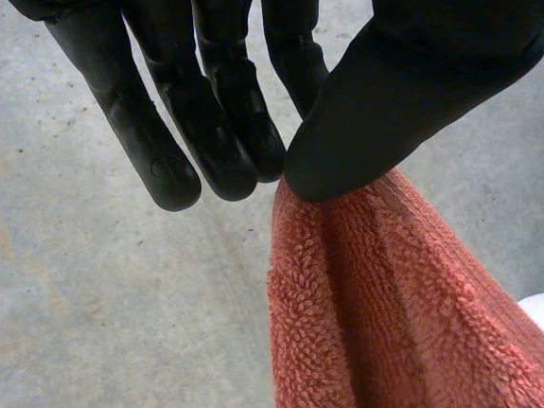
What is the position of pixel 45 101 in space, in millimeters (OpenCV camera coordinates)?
(-457, -207, 749)

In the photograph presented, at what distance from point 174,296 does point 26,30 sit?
25.06 inches

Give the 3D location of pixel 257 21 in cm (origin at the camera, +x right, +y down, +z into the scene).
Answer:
(-3.6, -46.1, 93.3)

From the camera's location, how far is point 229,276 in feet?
2.442

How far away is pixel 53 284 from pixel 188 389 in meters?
0.308

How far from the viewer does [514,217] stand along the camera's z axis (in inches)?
37.92

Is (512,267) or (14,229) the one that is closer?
(14,229)

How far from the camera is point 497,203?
3.155 ft

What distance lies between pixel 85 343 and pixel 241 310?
0.927ft

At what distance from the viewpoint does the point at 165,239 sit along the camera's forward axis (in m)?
0.733

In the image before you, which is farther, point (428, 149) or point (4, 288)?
point (428, 149)

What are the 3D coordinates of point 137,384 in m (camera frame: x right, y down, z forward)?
(-0.237, 0.319, 0.652)

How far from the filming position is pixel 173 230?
0.743 meters

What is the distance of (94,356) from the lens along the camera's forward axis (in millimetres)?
648

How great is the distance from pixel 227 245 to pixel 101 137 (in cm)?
33.8

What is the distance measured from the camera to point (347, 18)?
1011 millimetres

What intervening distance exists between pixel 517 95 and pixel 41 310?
132.0 centimetres

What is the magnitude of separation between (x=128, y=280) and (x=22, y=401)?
245 mm

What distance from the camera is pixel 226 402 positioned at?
2.228 ft

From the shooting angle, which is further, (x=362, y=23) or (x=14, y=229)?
(x=362, y=23)

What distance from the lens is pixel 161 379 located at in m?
0.664
